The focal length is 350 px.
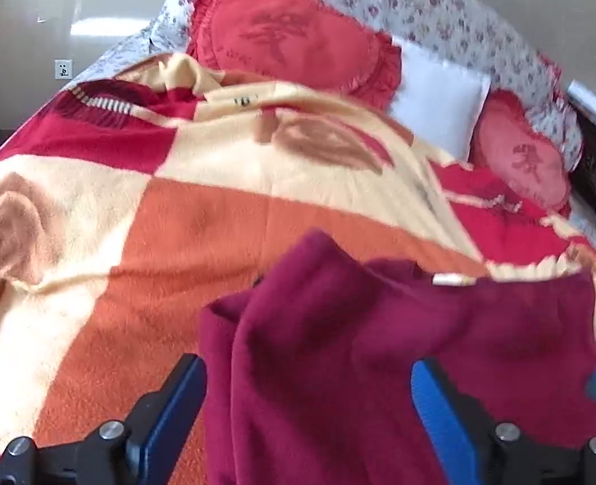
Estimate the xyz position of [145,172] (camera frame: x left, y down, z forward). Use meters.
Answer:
(0.126, -0.060, 0.266)

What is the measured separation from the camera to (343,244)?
0.884 feet

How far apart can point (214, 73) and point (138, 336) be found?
346 millimetres

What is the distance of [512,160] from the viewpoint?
764mm

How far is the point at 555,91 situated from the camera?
83.8 cm

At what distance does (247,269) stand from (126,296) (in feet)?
0.277

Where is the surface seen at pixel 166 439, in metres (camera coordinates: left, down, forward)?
(0.034, 0.049, 0.073)

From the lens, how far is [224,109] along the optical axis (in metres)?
0.349

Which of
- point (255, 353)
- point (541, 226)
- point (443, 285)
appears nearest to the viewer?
point (255, 353)

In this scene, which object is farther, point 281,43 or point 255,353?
point 281,43

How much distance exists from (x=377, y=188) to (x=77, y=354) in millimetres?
283

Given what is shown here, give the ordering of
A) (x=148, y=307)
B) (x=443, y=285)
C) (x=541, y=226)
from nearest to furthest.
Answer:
(x=148, y=307), (x=443, y=285), (x=541, y=226)

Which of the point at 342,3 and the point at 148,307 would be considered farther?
the point at 342,3

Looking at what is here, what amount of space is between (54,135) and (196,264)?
20.7 cm

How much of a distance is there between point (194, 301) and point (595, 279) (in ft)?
2.357

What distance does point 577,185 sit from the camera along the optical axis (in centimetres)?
104.9

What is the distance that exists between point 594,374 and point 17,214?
0.511 meters

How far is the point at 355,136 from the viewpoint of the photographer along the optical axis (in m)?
0.377

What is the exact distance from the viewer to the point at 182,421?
85mm

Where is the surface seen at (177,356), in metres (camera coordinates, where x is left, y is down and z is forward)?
(0.074, 0.068, 0.195)

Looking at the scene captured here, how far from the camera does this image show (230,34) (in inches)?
22.72

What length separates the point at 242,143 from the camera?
321mm

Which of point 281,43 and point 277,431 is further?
point 281,43
